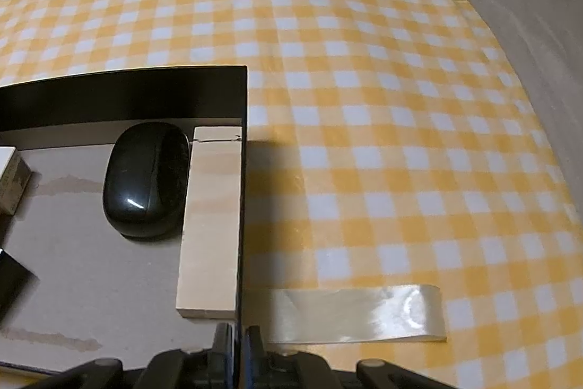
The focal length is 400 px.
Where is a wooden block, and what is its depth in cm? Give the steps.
Pixel: (207, 281)
Endpoints: (184, 221), (240, 224)
Size in pixels = sqrt((240 - 184)**2 + (224 - 221)**2) = 56 px
True size ~ 3.2 cm
Depth = focal length * true size / size in pixels = 400 * 3.2 / 56 = 22.9 cm
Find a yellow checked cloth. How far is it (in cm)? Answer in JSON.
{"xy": [402, 158], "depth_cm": 26.8}
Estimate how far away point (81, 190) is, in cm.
25.9
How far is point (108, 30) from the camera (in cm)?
34.5
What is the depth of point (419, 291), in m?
0.215
